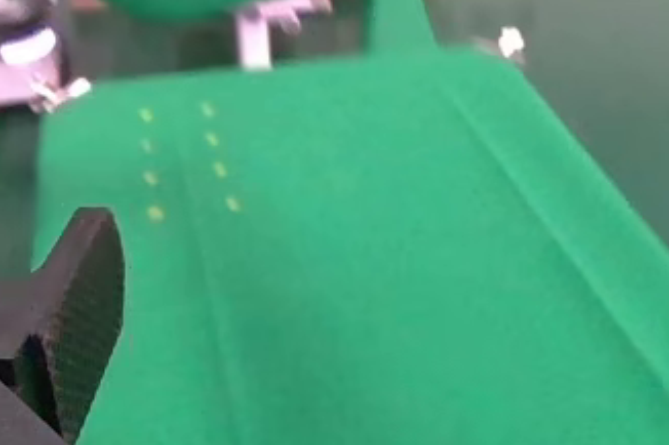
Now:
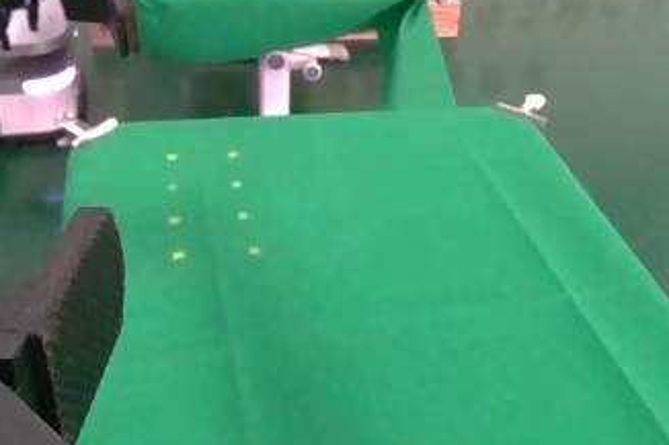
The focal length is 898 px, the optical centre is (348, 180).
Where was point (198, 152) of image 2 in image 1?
[172, 109]
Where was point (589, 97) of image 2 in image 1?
[578, 35]
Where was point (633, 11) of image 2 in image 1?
out of view
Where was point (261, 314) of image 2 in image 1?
[242, 270]
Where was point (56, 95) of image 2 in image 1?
[37, 61]
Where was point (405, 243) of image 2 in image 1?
[386, 190]
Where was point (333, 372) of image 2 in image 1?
[316, 323]
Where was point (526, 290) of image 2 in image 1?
[509, 231]
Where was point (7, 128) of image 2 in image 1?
out of view
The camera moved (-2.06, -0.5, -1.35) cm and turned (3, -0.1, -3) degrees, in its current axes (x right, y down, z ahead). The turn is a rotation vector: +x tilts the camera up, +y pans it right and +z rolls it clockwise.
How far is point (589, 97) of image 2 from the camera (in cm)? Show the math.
In image 1: (578, 35)
Lens distortion: small
Without the rotation = (578, 35) rotated by (-3, 0.1, 3) degrees = (584, 95)
Disparity in x = 584 - 589 = -5 px, too small to triangulate
Estimated depth: about 256.8 cm
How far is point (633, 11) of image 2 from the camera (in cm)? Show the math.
In image 1: out of view, so can't triangulate
Estimated depth: about 304.7 cm
